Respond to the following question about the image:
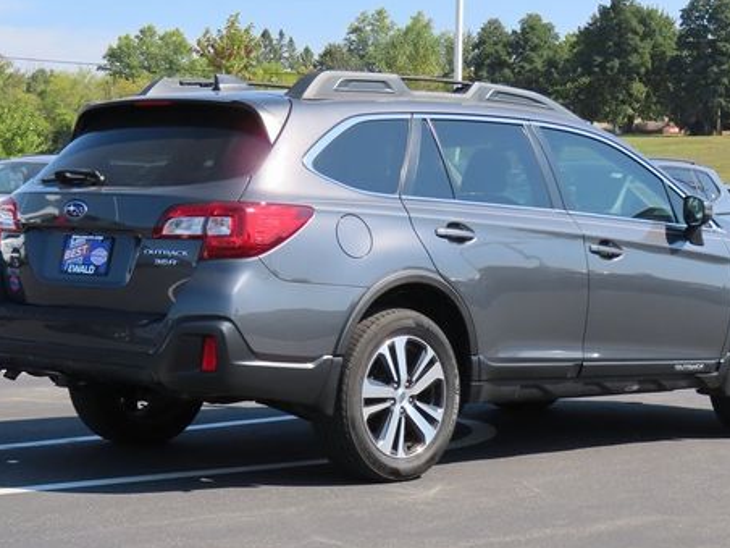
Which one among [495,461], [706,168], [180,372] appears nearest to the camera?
[180,372]

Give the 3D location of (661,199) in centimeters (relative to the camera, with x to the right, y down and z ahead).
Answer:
(158, -40, 870)

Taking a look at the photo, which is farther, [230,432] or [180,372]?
[230,432]

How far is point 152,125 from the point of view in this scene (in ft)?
24.5

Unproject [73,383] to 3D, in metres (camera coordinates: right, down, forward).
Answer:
(-1.32, 0.50, 7.47)

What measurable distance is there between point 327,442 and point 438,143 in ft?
5.17

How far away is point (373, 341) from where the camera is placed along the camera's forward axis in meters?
7.10

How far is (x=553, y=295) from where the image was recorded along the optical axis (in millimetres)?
7896

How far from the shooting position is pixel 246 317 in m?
6.74

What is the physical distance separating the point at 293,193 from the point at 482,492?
5.15ft

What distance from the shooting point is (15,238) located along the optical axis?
7.60 metres

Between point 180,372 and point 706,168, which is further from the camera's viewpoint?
point 706,168

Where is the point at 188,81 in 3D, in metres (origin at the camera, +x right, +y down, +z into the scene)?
(-0.87, -0.94, 8.04)

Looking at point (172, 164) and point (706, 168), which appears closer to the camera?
point (172, 164)

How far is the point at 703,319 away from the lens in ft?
28.4

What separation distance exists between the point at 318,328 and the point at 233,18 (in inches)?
2882

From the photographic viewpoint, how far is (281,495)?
23.1ft

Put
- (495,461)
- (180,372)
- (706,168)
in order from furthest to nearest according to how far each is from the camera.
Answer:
(706,168) → (495,461) → (180,372)

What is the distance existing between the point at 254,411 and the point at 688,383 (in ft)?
8.72

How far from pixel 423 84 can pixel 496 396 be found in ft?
6.65

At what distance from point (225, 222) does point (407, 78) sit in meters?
1.94

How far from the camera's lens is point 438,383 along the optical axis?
7.41m

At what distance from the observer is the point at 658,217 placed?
8623 millimetres
